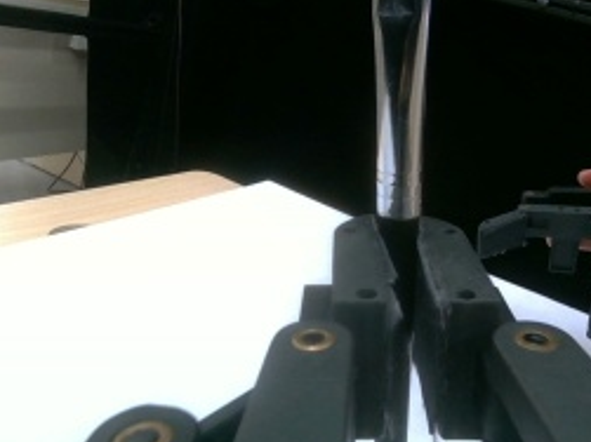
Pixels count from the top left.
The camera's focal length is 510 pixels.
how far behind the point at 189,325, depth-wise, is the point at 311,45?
approximately 97.7 centimetres
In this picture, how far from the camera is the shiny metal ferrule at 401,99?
approximately 8.7 centimetres
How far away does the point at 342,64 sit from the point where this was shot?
approximately 128.1 centimetres
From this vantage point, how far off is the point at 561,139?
approximately 99.7 centimetres
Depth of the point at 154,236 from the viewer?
approximately 44.8 centimetres
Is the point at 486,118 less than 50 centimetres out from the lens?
no
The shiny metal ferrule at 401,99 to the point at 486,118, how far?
approximately 108.2 centimetres
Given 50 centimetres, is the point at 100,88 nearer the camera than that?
no
